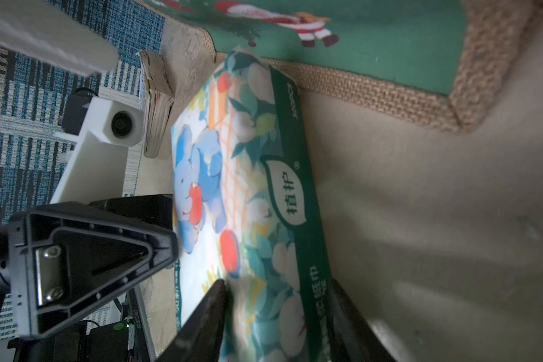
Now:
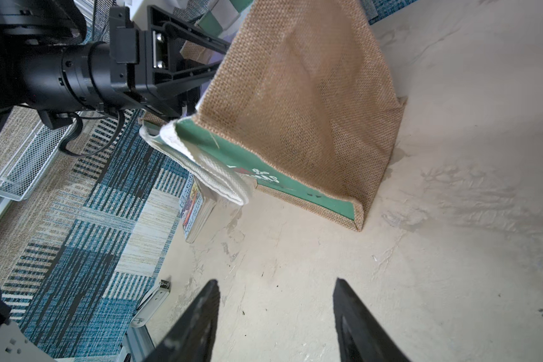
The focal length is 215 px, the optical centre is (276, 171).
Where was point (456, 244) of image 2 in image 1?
out of view
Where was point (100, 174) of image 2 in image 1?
[6, 66]
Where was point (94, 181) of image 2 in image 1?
[1, 77]
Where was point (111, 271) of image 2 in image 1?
hidden
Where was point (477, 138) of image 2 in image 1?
out of view
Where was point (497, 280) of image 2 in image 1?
out of view
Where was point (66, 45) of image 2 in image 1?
moved
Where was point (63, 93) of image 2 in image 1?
moved
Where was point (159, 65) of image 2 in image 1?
moved
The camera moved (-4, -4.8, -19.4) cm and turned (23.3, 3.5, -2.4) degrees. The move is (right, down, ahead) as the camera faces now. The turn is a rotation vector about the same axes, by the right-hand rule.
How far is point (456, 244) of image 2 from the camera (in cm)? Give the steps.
Same point in image 1: out of view, so can't triangulate
Depth ≈ 20.4 cm
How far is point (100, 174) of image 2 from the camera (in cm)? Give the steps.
Same point in image 1: (6, 66)
Lens distortion: small, but non-square pixels can throw off triangulation
Depth ≈ 63.9 cm
